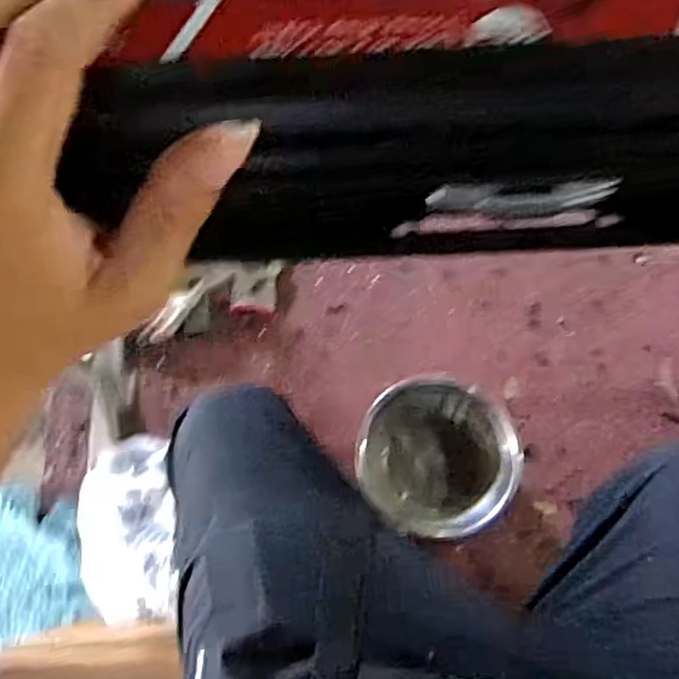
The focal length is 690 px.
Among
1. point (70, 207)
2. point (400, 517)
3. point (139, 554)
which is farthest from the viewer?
point (400, 517)

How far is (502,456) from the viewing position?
3.573 feet

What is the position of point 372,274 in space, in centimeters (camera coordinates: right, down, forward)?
(5.7, -11.2, 120.6)

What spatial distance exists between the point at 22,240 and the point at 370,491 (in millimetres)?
946

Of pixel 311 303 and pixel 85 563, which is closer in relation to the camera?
pixel 85 563

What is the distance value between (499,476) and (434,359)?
225 mm

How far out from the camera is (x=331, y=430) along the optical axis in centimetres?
120.8

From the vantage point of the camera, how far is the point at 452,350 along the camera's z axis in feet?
3.885

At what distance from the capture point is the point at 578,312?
1218 millimetres

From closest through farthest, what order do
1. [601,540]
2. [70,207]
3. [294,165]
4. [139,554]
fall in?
[70,207], [294,165], [601,540], [139,554]

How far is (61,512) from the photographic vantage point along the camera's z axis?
113.0 centimetres

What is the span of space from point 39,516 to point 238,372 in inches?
15.58

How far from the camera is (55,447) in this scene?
116.0 cm

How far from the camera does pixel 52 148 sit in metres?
0.200

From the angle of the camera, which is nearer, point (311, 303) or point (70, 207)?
point (70, 207)

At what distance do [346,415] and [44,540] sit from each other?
531mm

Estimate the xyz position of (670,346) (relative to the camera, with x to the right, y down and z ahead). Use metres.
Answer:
(0.582, 0.012, 1.223)

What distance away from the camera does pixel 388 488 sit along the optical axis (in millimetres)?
1108

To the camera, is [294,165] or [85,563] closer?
[294,165]

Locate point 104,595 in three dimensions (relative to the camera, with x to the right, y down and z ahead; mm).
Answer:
(-335, 365, 990)

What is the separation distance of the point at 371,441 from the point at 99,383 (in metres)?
0.464

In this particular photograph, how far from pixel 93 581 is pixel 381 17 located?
3.182ft

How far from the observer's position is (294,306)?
1.225m
